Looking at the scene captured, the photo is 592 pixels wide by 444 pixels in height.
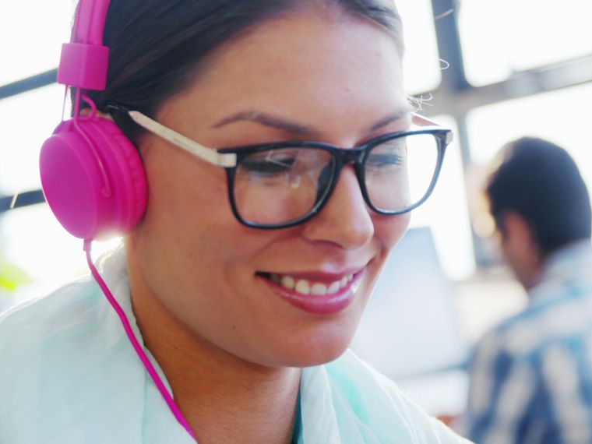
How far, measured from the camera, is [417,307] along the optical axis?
2.14 m

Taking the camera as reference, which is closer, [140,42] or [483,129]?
[140,42]

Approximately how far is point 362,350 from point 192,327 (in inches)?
53.8

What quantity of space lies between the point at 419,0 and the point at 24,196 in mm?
2495

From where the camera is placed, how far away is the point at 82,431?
26.4 inches

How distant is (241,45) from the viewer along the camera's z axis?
64 cm

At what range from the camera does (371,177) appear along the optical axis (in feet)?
2.25

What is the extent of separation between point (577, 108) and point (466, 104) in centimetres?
45

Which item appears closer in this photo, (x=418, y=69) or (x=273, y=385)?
(x=273, y=385)

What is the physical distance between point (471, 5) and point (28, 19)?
264cm

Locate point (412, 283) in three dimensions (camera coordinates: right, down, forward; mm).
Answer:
(320, 170, 2130)

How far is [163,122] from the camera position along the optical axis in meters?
0.68

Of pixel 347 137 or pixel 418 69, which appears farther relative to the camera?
pixel 418 69

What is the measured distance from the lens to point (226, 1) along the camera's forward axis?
2.12ft

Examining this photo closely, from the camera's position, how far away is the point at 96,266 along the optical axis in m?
0.83

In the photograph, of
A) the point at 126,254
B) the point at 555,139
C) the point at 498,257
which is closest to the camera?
the point at 126,254

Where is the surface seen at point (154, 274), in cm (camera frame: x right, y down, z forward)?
(-13, 5, 70)

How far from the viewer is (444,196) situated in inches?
122

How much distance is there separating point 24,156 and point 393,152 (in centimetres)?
437

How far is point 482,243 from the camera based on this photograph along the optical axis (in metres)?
3.11

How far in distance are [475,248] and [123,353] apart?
255 cm

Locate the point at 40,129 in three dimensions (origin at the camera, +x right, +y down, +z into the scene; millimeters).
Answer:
(-1480, -534, 4556)

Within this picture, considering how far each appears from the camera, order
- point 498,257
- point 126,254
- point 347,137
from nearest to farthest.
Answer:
1. point 347,137
2. point 126,254
3. point 498,257
